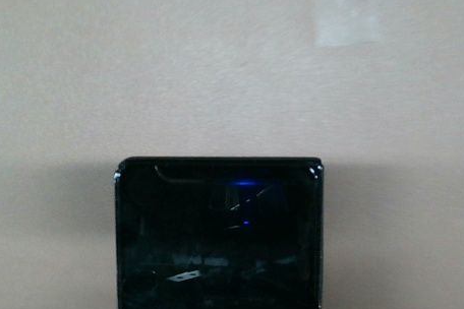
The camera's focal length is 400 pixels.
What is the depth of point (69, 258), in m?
0.17
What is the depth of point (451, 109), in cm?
15.4
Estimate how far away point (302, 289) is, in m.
0.13
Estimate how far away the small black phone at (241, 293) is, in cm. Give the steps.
Actual span ≈ 6.7 cm
Edges: (118, 293), (320, 293)
Span in pixels = 320 - 118 = 202 px
Distance from the camera = focal length · actual span / span in pixels = 400 · 6.7 / 202 = 13.3 cm
